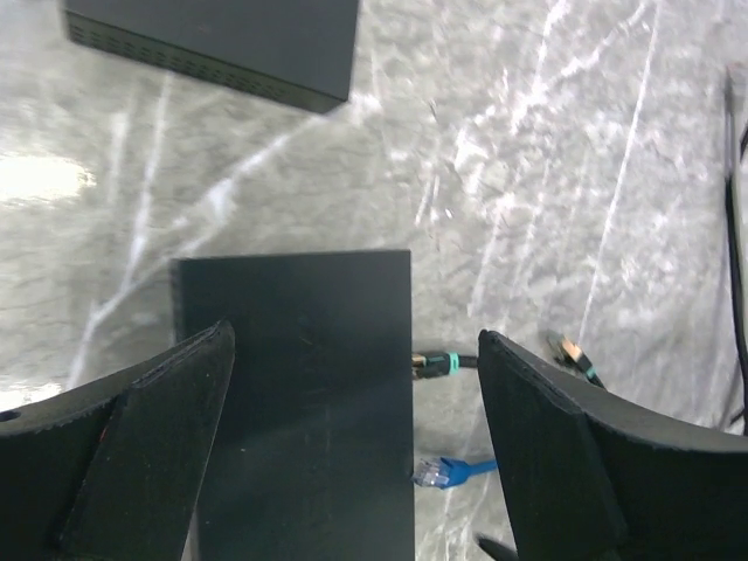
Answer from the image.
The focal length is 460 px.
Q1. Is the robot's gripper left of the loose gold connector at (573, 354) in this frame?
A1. Yes

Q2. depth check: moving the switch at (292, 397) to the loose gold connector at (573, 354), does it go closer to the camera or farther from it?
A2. farther

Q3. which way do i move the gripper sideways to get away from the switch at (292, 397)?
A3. right

